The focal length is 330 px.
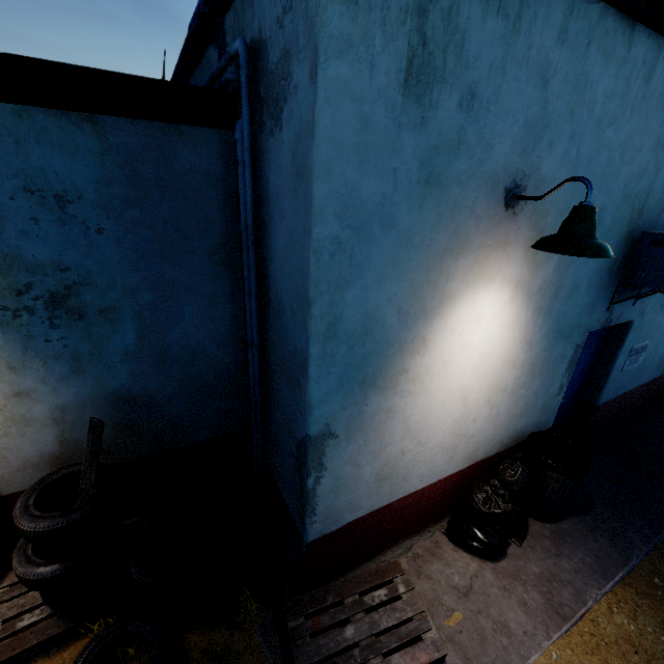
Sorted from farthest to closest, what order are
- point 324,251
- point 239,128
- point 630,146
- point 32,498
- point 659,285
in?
point 659,285 > point 630,146 > point 32,498 > point 239,128 > point 324,251

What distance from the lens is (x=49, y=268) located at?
8.55 feet

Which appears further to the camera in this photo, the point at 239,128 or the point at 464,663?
the point at 464,663

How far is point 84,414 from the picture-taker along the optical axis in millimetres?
3141

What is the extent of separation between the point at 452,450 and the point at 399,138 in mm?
2963

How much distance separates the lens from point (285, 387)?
2668mm

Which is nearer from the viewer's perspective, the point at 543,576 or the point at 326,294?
the point at 326,294

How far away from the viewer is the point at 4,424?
9.40 ft

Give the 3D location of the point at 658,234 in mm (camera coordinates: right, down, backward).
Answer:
(3348, -995, -3406)

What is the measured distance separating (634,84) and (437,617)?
4837mm

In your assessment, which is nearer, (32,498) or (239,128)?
(239,128)

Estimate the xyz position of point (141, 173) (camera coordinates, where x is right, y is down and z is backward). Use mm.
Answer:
(-1522, -1265, -2654)

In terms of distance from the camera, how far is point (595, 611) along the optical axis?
10.5 ft

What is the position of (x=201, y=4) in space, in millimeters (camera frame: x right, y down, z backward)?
(-1132, -2846, -2887)

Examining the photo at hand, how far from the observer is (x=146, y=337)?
3143mm

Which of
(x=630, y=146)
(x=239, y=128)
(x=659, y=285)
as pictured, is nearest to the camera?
(x=239, y=128)

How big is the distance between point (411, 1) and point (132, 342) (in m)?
3.19

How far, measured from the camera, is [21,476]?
309cm

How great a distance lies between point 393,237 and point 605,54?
2.08 m

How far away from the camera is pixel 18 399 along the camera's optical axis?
2842 millimetres

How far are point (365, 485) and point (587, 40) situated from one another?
3681 mm

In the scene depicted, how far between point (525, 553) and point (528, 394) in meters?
1.74

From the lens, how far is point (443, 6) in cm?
169
